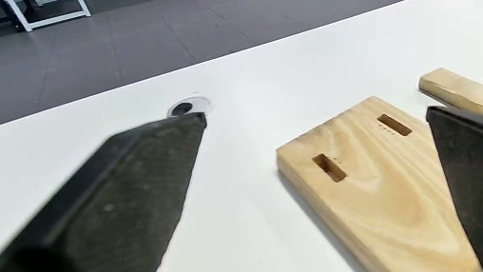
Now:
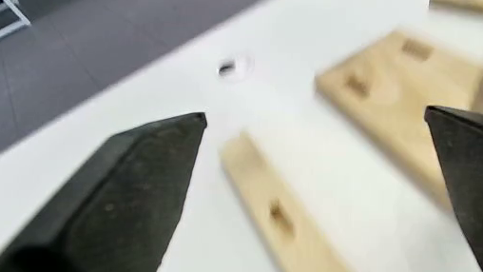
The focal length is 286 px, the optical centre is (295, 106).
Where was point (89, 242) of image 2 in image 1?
on the gripper
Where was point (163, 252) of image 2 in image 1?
on the gripper
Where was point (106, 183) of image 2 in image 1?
on the gripper
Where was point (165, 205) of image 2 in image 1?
on the gripper
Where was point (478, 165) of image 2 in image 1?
on the gripper
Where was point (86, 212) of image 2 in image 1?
on the gripper
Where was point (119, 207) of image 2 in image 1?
on the gripper
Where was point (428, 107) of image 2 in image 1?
on the gripper
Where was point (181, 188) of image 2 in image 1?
on the gripper
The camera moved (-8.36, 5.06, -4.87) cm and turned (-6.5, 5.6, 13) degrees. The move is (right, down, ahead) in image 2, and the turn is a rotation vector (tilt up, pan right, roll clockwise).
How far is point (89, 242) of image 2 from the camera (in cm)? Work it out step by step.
In image 1: it moves with the camera, so can't triangulate
Depth by eye ≈ 5.0 cm
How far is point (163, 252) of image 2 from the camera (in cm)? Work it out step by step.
In image 1: it moves with the camera, so can't triangulate
Depth by eye ≈ 7.2 cm
